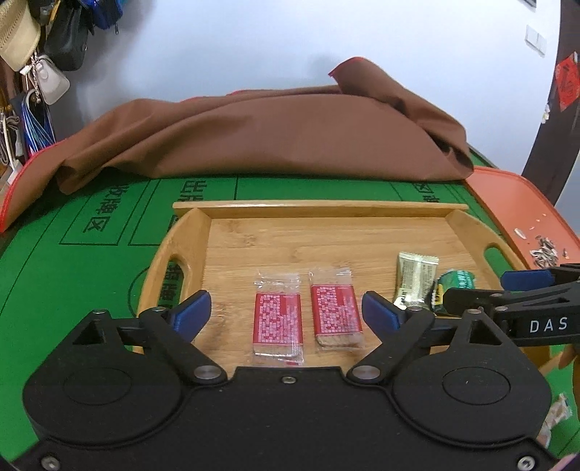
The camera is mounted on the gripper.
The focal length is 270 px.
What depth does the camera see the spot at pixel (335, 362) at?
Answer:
roughly 7.0 in
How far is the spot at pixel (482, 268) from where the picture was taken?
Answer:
roughly 9.9 in
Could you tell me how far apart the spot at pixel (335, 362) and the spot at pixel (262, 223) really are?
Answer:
roughly 6.5 in
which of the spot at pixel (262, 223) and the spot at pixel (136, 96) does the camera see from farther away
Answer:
the spot at pixel (136, 96)
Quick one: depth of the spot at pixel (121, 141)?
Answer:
roughly 12.2 in
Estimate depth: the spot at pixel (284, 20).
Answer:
roughly 25.5 in
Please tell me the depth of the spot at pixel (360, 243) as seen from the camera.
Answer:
roughly 10.8 in
